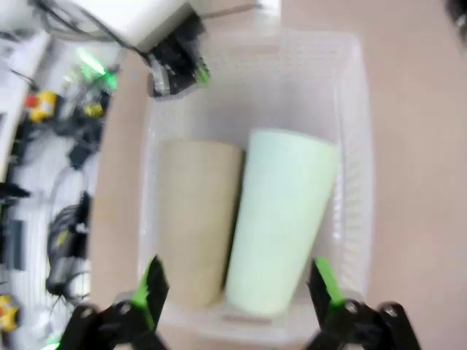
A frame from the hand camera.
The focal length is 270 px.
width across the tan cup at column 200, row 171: 2.7 inches
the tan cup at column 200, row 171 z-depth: 8.5 inches
